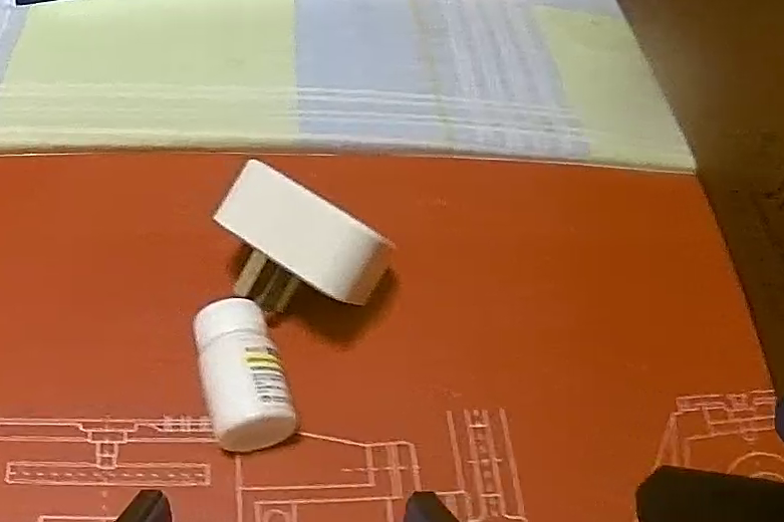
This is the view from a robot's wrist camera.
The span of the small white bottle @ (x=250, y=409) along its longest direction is 5 centimetres.
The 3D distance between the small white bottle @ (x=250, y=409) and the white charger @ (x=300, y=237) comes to 6 centimetres.
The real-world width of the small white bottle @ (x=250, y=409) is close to 3 centimetres.
